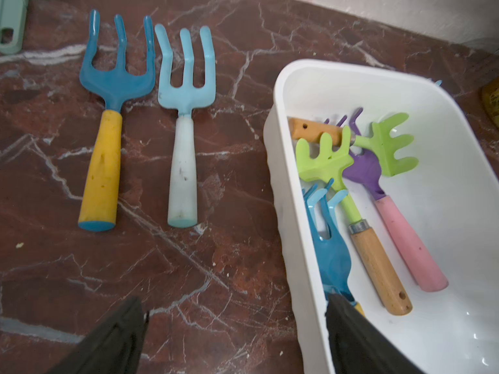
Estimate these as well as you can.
Suppose the camera were aimed squarely at the pale blue hand rake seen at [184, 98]. Which way, right or left, should it pan to center the pink handle?
(A) left
(B) right
-> (B) right
If the pale blue hand rake and the pink handle were packed in a box in reverse order from how the photo shows them, which side would the pink handle be on, left or right?
(A) left
(B) right
-> (A) left
